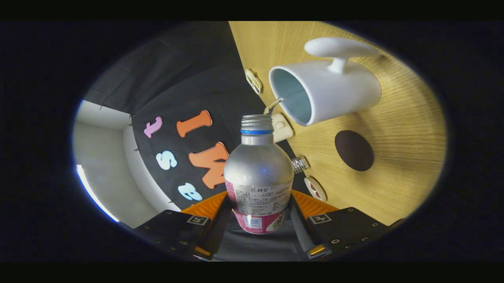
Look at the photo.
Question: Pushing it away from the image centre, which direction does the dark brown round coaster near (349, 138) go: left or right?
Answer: right

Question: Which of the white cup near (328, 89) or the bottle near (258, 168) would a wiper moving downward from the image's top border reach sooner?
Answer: the white cup

